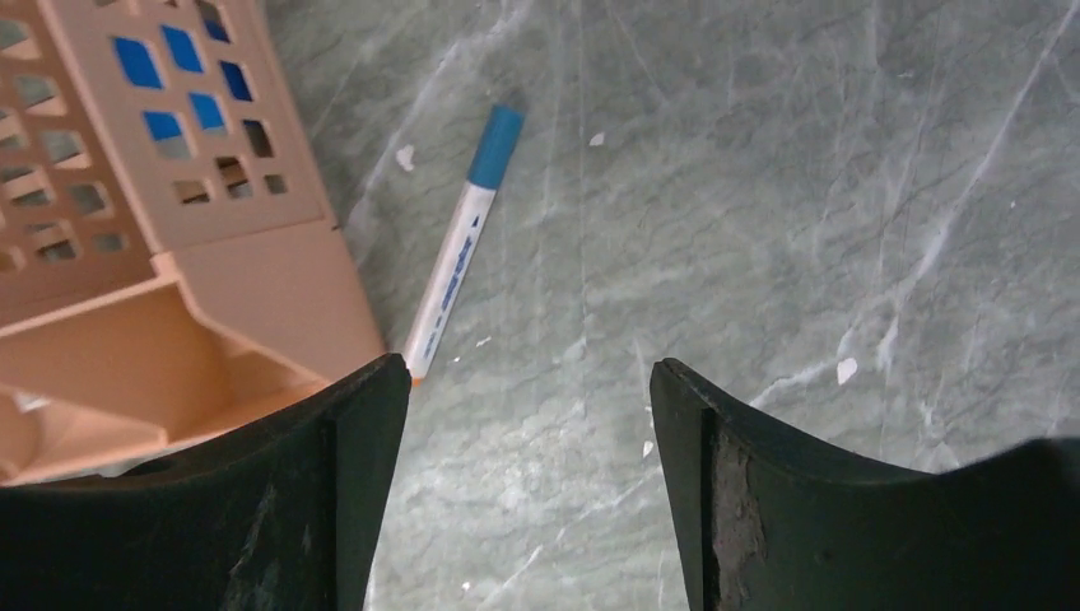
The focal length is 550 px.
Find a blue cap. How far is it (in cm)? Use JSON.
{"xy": [504, 120], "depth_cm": 20.3}
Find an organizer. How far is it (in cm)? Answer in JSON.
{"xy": [144, 323], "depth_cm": 21.8}
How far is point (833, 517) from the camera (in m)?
0.053
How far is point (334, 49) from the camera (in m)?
0.214
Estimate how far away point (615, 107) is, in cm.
20.5
